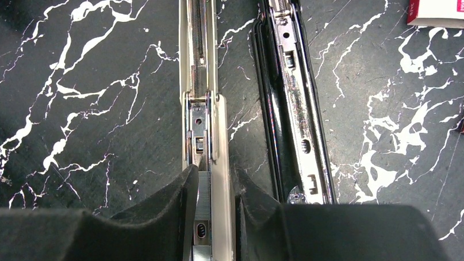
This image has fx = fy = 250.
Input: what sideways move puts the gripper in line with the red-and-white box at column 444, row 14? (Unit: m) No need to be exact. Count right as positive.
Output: 0.15
